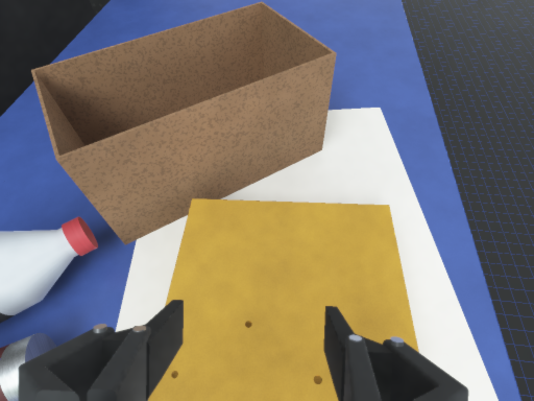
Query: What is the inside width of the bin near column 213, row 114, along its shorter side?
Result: Roughly 4.7 inches.
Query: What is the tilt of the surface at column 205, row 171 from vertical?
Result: Roughly 0°.
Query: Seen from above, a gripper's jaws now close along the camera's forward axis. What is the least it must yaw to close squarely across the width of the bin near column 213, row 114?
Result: Roughly 31°.
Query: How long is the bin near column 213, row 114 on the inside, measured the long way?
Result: Roughly 8.7 inches.
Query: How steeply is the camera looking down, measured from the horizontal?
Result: Roughly 53°.
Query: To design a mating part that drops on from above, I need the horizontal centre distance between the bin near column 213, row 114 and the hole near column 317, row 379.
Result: Roughly 9.7 inches.
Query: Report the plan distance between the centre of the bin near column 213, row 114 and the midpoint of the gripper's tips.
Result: Roughly 8.6 inches.
